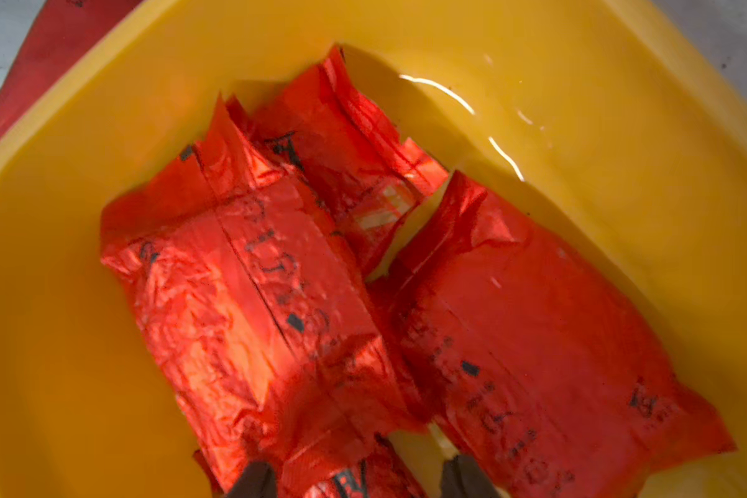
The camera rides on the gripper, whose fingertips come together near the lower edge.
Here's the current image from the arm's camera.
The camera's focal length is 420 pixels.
- Does the smooth tub near (25, 199) lie closer than 50 millimeters to the tips of the claw? Yes or no?
- no
